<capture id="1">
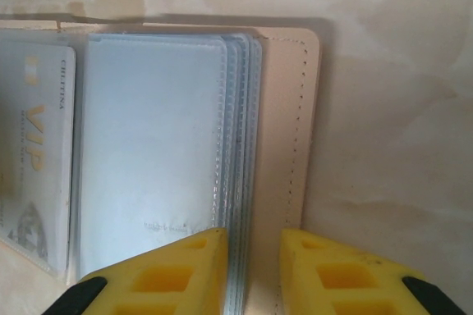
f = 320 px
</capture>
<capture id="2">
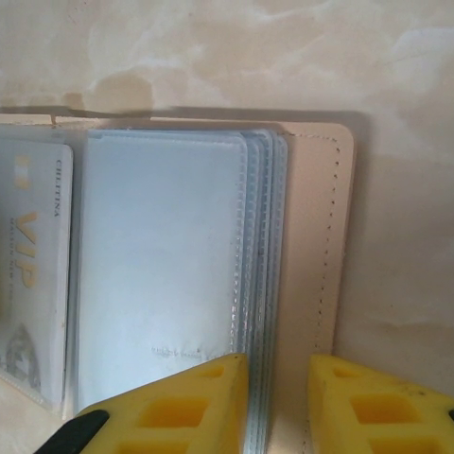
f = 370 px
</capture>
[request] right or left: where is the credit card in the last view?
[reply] left
